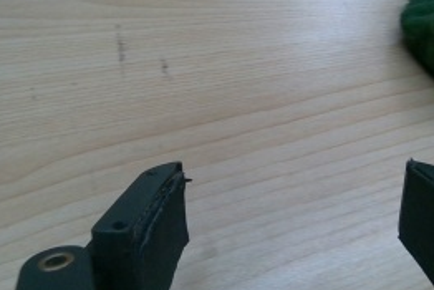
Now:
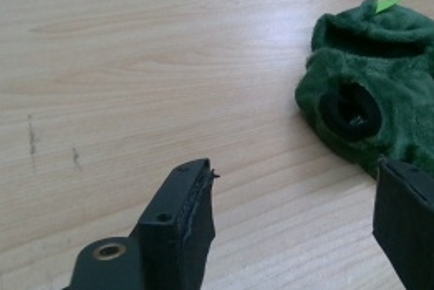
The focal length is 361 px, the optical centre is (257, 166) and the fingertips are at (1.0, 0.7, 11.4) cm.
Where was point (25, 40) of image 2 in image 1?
out of view
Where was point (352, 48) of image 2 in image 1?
out of view
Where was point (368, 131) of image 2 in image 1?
out of view
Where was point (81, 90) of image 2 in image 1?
[169, 5]
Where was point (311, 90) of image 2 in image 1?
[420, 13]
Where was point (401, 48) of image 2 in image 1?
out of view
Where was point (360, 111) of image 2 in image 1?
out of view
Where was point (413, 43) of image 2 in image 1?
out of view
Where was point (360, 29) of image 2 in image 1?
out of view
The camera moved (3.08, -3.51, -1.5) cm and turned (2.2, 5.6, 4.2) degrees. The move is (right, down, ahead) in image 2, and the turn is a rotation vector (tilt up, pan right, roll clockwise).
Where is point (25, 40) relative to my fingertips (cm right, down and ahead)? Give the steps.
Match in image 1: out of view, so can't triangulate
Estimated depth ≈ 24.4 cm
Right of the camera = (x - centre x) · depth / focal length = (25 - 257) · 24.4 / 361 = -15.7 cm
Down from the camera = (y - centre y) · depth / focal length = (40 - 166) · 24.4 / 361 = -8.5 cm
From the fingertips = (right, down, depth) - fingertips = (-15.7, -8.5, 24.4) - (1.0, 0.7, 11.4) = (-16.7, -9.2, 13.0) cm
Is that point where the fingertips would close? no
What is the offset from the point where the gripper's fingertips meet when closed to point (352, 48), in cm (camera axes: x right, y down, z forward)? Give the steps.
Match in image 1: out of view, so can't triangulate
Estimated depth ≈ 26.6 cm
Right of the camera = (x - centre x) · depth / focal length = (352 - 257) · 26.6 / 361 = 7.0 cm
Down from the camera = (y - centre y) · depth / focal length = (48 - 166) · 26.6 / 361 = -8.7 cm
From the fingertips = (right, down, depth) - fingertips = (7.0, -8.7, 26.6) - (1.0, 0.7, 11.4) = (6.0, -9.4, 15.2) cm
Is that point where the fingertips would close? no
